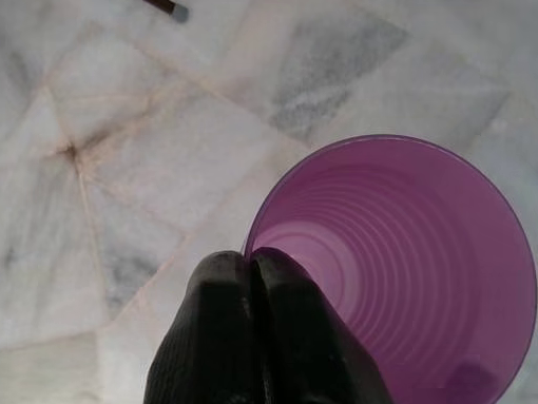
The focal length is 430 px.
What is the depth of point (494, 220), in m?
0.120
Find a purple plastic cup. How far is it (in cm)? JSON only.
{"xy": [412, 244], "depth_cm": 14.4}
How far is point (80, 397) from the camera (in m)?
0.701
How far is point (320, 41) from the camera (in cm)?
71.8
